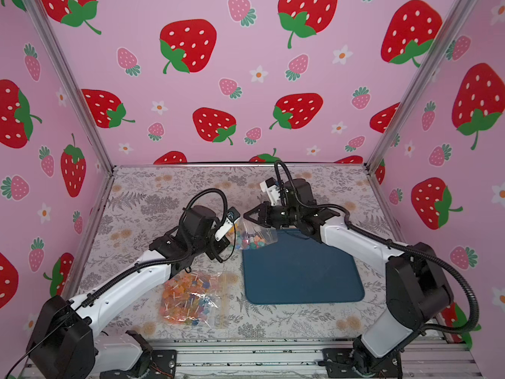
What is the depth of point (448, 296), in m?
0.48
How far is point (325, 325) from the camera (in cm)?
82.1
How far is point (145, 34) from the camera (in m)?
0.86
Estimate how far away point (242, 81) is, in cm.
98.9
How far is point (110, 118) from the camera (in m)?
1.09
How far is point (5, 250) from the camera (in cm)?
67.2
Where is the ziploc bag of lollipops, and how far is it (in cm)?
(191, 297), 86.0 cm
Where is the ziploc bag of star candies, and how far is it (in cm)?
(243, 236), 93.4 cm
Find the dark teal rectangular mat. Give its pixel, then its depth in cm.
(298, 267), 93.7 cm
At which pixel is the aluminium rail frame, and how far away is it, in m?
(252, 372), 0.745 m
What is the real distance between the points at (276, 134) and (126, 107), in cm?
60.5
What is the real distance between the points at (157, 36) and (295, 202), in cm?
66.7
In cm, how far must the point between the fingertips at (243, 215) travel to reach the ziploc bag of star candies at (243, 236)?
11.0
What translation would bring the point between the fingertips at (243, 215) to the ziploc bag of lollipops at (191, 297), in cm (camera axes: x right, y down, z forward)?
-16.3, 25.7, 0.5
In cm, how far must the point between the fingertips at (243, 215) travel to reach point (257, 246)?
12.5
